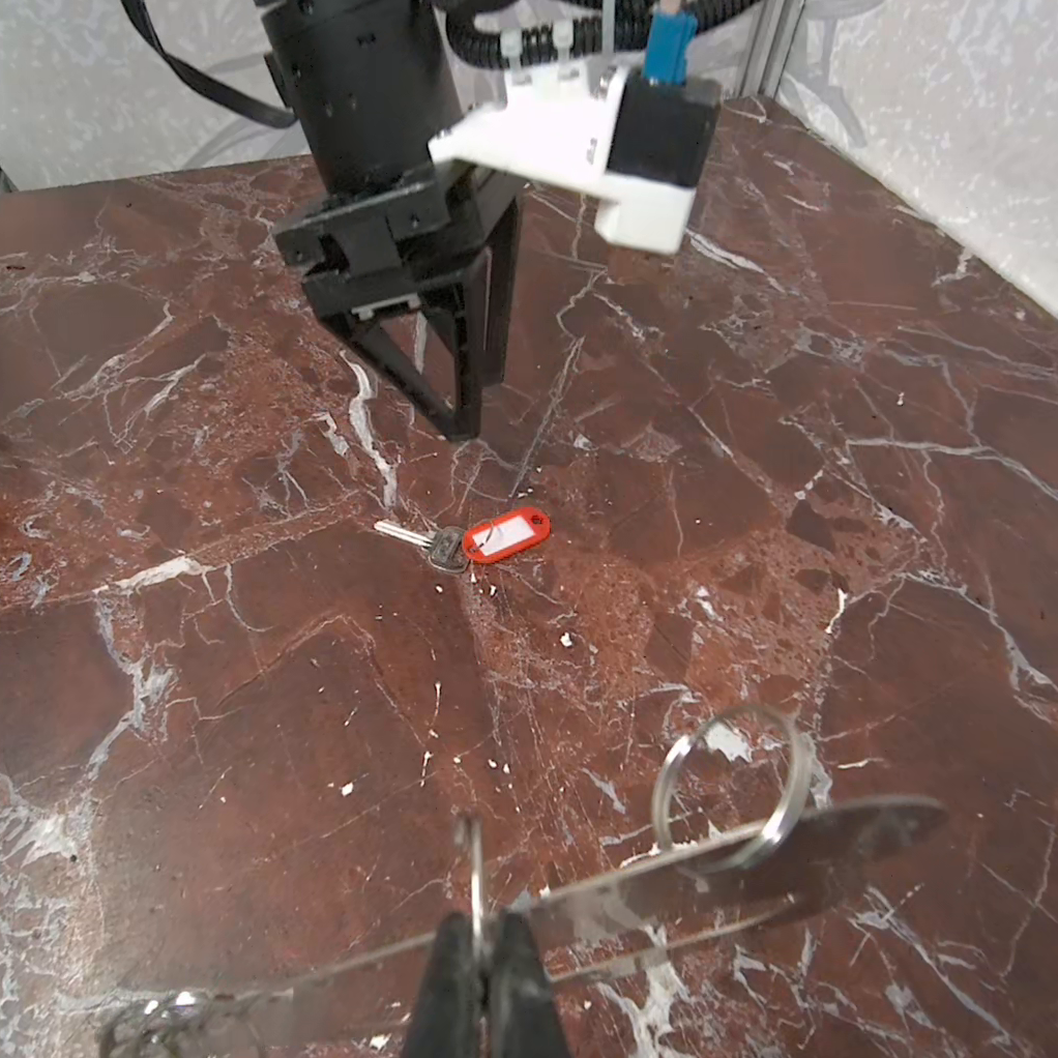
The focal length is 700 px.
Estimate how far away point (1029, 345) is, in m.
0.46
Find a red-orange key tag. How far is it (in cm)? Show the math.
Position in the image: (510, 533)
Edge pixels: (466, 552), (548, 519)
Apparent span = √((548 - 466)² + (552 - 519)²) = 88 px
Real span ≈ 4.6 cm
Depth = focal length · real span / apparent span = 700 · 4.6 / 88 = 36.6 cm
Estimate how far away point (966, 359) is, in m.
0.45
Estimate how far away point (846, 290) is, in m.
0.49
